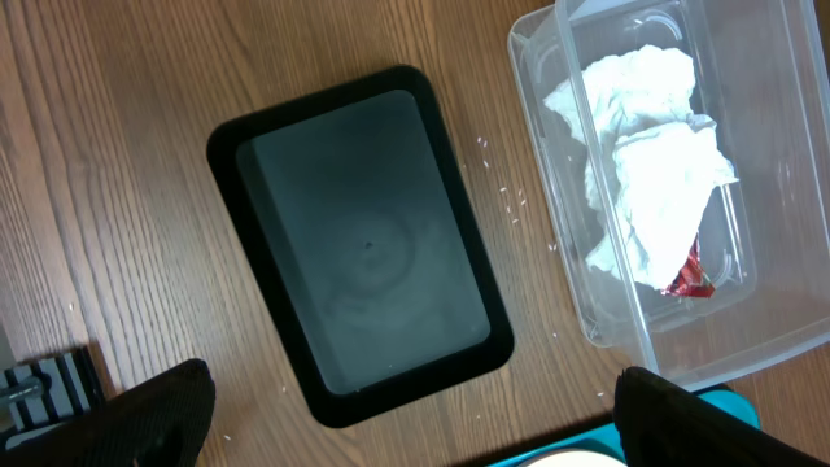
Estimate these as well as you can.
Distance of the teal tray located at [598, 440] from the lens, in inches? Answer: 16.9 inches
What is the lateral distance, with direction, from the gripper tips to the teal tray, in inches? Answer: Right: 7.4 inches
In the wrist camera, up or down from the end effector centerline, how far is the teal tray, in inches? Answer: Down: 12.0 inches
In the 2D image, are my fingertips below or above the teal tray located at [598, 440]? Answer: Above
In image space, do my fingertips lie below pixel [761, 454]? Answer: No
